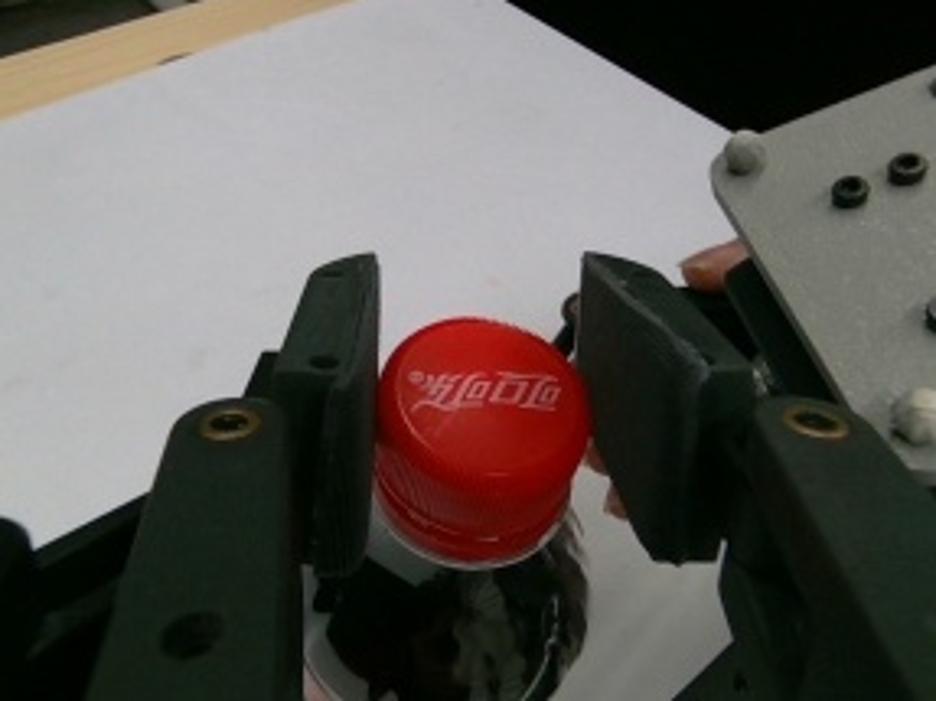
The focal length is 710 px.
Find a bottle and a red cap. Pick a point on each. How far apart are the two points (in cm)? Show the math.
Bottle: pixel (386, 627), depth ≈ 13.1 cm
Red cap: pixel (458, 464), depth ≈ 8.8 cm
Gap in the image plane ≈ 4.1 cm
Depth gap = 13.1 - 8.8 = 4.3 cm
Distance = √(gap in the image plane² + depth gap²) = √(4.1² + 4.3²) = 5.9 cm
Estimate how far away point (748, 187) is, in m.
0.11
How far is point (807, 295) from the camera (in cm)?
10.5
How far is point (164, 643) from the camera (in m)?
0.05
